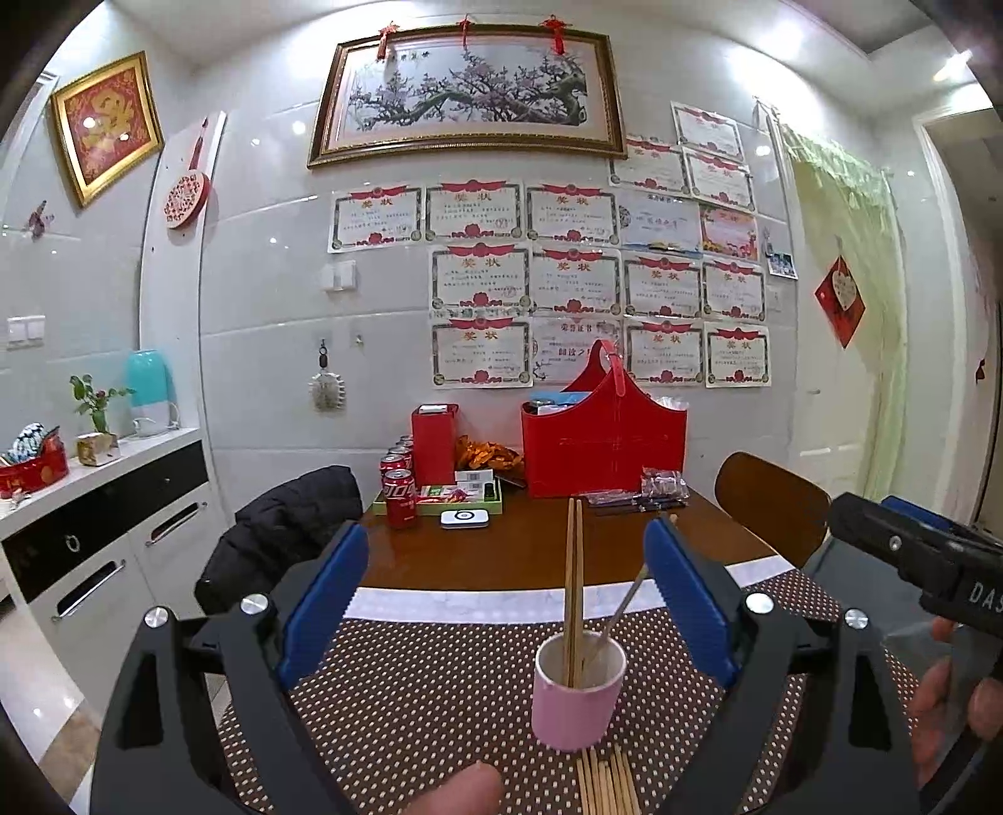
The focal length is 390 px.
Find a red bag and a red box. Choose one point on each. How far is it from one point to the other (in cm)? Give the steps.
Red bag: at (593, 445), depth ≈ 89.7 cm
Red box: at (433, 431), depth ≈ 93.5 cm
Difference across the image ≈ 38.7 cm
Depth difference = 93.5 - 89.7 = 3.8 cm
Total distance = √(difference across the image² + depth difference²) = √(38.7² + 3.8²) = 38.9 cm
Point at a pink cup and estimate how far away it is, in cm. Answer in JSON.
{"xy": [569, 717], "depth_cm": 25.7}
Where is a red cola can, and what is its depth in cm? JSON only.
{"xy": [399, 482], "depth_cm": 75.6}
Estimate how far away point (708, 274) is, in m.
1.025
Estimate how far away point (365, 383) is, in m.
1.049
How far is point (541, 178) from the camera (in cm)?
95.5
